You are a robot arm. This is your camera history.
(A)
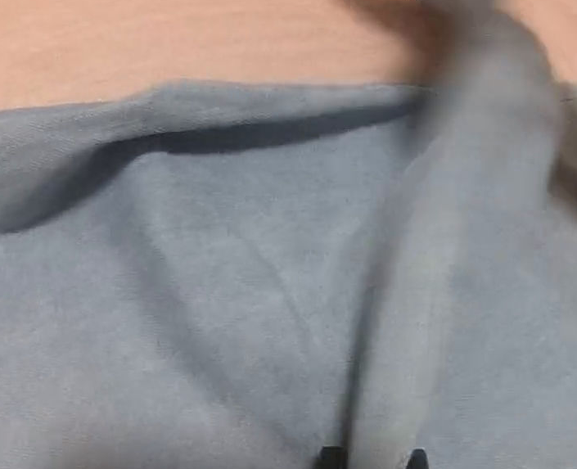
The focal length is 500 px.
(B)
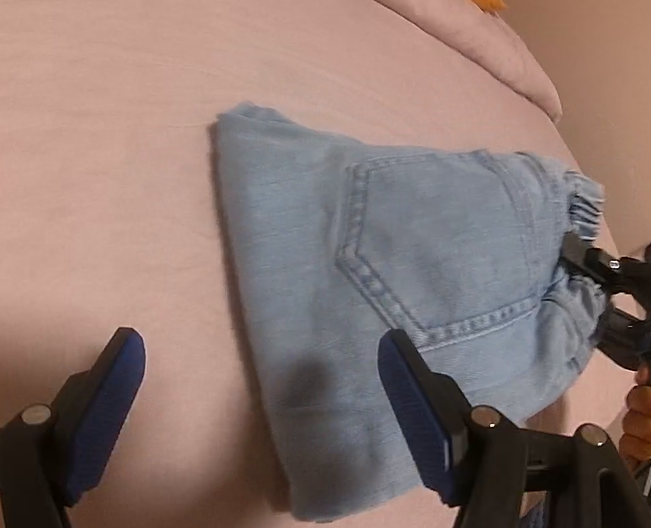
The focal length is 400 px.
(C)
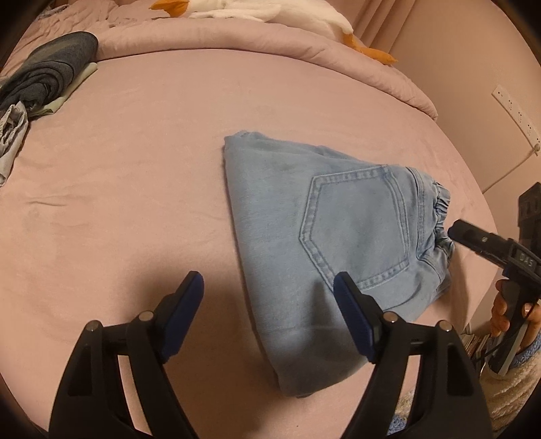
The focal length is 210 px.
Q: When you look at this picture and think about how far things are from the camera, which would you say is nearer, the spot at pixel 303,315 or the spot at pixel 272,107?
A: The spot at pixel 303,315.
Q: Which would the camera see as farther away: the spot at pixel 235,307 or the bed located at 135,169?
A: The bed located at 135,169.
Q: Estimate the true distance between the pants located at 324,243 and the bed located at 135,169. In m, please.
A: About 0.172 meters.
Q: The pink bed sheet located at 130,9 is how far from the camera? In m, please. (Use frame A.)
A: About 0.256 meters.
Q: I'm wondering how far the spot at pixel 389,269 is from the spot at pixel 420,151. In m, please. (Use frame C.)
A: About 0.353 meters.
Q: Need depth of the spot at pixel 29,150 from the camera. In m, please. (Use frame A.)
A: About 0.143 meters.
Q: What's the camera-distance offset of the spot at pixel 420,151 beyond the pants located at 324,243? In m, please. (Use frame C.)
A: About 0.193 meters.
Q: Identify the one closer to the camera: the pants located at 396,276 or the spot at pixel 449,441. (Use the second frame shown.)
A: The spot at pixel 449,441.
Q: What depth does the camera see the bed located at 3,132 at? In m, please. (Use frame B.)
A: About 0.143 meters.
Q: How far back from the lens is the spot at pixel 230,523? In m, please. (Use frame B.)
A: About 0.136 meters.
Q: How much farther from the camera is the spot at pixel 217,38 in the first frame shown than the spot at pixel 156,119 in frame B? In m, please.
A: 0.036 meters.
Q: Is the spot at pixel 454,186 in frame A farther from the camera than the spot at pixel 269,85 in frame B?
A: No.
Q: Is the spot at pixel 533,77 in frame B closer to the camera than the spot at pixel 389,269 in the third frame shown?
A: No.
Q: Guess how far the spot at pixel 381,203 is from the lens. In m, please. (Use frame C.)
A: About 0.156 meters.
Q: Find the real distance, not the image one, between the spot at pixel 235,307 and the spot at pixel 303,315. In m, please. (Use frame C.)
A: About 0.044 meters.
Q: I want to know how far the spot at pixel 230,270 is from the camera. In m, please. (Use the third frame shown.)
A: About 0.137 meters.
